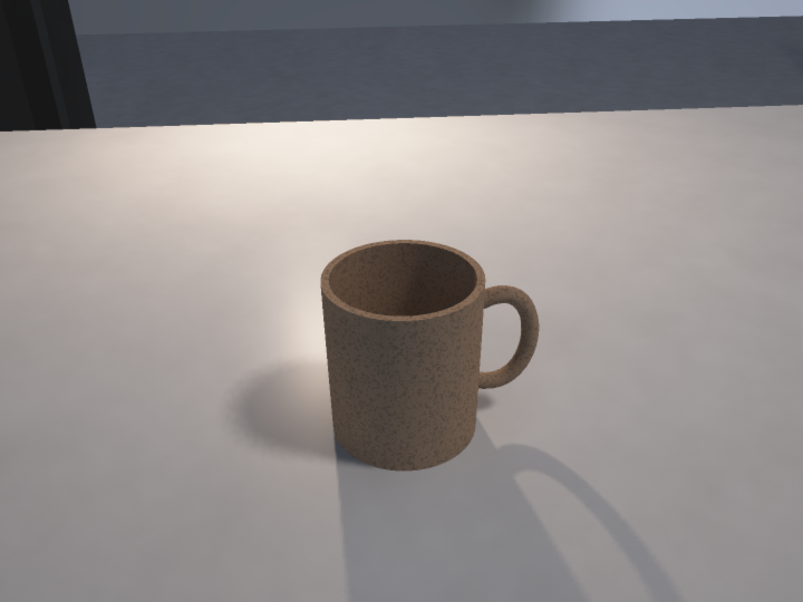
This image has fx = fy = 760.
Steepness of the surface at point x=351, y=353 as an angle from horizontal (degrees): 89 deg
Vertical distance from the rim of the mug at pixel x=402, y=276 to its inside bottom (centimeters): 9.2 centimetres
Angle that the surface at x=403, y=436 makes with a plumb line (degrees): 1 deg
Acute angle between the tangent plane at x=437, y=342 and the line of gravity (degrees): 1 deg
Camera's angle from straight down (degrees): 59 deg
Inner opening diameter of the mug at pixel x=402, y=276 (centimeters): 7.8 centimetres
